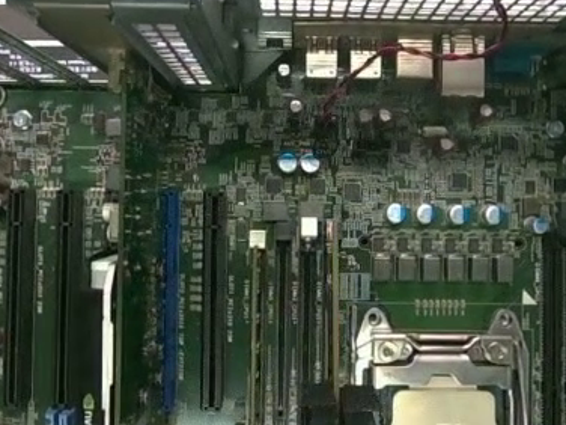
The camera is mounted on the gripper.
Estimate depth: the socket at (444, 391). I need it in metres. 0.248 m
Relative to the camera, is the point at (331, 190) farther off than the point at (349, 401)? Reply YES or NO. YES
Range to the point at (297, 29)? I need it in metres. 0.223 m
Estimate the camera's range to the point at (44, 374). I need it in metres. 0.256 m
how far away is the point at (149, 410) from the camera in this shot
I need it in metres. 0.222 m
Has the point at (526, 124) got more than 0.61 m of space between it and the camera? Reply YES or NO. NO
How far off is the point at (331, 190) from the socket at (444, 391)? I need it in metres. 0.095 m
